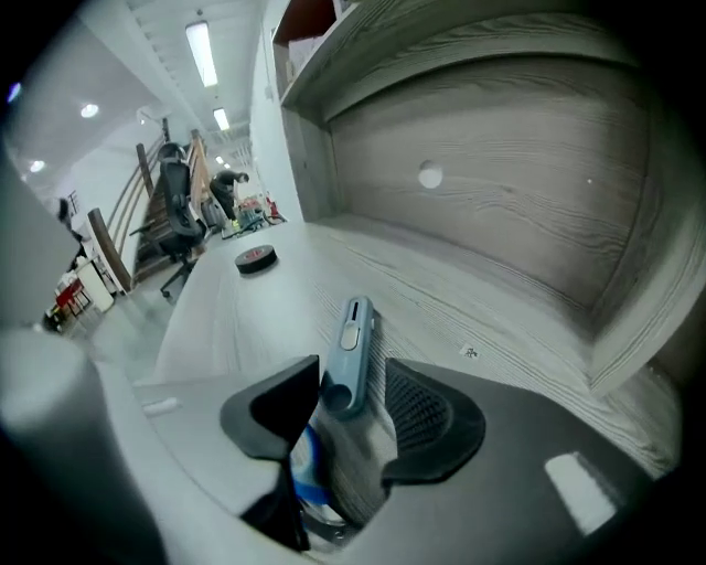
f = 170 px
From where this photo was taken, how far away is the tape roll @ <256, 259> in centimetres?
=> Depth: 25.5cm.
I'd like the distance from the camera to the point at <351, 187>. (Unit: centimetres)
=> Roughly 42.9cm from the viewpoint.
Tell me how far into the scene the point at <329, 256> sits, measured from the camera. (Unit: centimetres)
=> The depth is 26.9cm.
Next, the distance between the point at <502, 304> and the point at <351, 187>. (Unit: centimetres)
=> Around 43.0cm, point to point.
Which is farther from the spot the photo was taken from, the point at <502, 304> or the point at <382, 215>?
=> Looks like the point at <382, 215>.
